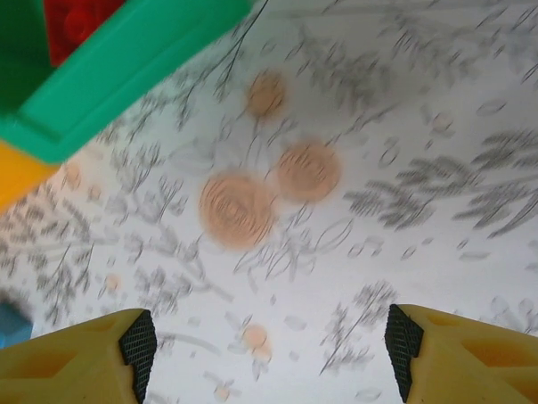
Is it true that the blue lego seen at [1, 325] is closer to the camera than the red lego seen at [81, 12]?
a) yes b) no
Answer: b
Were the blue lego seen at [1, 325] moved across to the gripper's other side, would it appear left of the gripper in the image?
a) yes b) no
Answer: b
Someone says the red lego seen at [81, 12] is farther from the camera than the blue lego seen at [1, 325]. Are they right?
a) yes b) no
Answer: b
